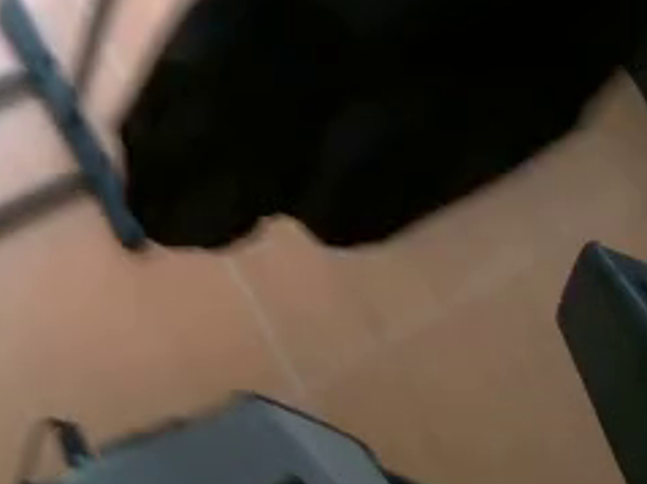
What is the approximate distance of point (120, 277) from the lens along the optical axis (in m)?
1.19

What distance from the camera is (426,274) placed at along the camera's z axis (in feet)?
4.60

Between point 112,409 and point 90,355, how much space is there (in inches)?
3.05

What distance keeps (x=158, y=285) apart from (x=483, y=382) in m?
0.52

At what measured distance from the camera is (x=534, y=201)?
5.006 ft

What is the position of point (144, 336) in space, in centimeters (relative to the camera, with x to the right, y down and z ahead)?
(-24.4, 12.8, 117.6)

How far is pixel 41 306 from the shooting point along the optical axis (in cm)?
112.4

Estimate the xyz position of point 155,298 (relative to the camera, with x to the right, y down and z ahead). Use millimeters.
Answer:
(-234, 78, 1200)

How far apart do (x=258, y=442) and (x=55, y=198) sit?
458mm

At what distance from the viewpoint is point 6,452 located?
3.432 ft

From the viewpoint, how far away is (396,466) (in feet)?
4.21

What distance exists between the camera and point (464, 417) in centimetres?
135.5

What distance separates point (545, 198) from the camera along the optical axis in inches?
60.43

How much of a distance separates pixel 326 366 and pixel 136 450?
0.43m

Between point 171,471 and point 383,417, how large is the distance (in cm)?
46.0

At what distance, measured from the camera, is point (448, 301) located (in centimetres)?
140.4

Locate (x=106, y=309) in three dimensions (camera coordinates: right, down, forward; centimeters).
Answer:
(-29.4, 9.1, 116.4)
